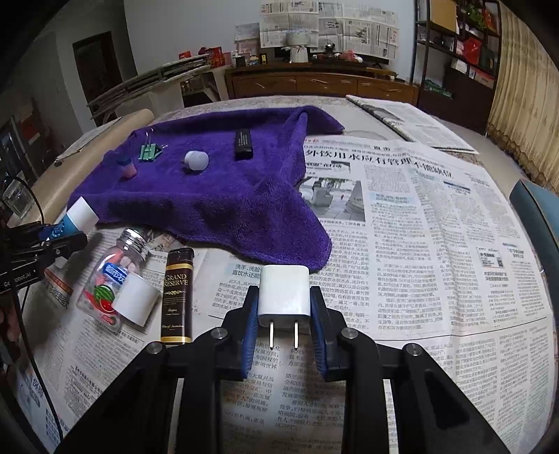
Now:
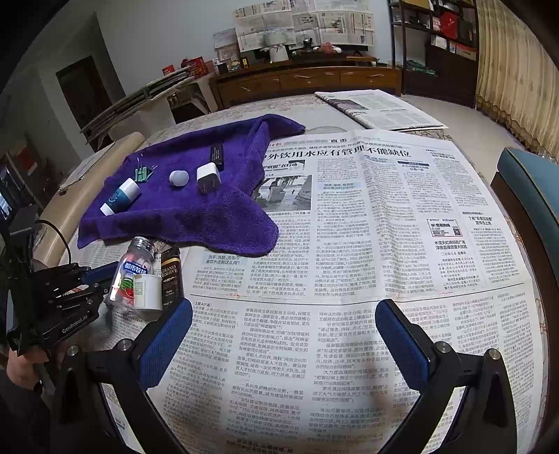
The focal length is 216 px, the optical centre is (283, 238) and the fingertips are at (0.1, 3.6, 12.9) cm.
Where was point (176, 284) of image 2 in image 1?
[183, 302]
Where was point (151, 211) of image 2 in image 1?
[161, 194]
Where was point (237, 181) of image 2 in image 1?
[283, 173]
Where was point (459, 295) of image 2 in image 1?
[504, 328]
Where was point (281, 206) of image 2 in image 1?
[329, 212]
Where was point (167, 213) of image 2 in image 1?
[183, 201]
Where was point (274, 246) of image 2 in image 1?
[327, 262]
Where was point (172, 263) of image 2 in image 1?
[181, 270]
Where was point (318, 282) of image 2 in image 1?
[382, 312]
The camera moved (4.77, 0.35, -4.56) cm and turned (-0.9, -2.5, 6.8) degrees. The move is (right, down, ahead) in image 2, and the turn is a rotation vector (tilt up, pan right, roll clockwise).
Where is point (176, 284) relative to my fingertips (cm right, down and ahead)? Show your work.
Same point in image 1: (183, 302)
Lens distortion: too large to triangulate
Depth by eye ≈ 18.1 cm
Right of the camera ≈ -10.1 cm
Down from the camera ≈ 4.3 cm
Offset = (right, down, depth) - fingertips = (-10.1, 4.3, 18.1) - (0.1, 3.6, 12.9) = (-10.2, 0.7, 5.2) cm
Between the fingers? no
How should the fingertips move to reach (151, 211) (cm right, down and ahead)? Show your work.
Same point in image 1: (161, 194)
Lens distortion: too large to triangulate
Depth by eye ≈ 20.8 cm
Right of the camera ≈ -14.8 cm
Down from the camera ≈ -3.1 cm
Offset = (right, down, depth) - fingertips = (-14.8, -3.1, 20.8) - (0.1, 3.6, 12.9) = (-14.9, -6.7, 7.9) cm
Between the fingers? no
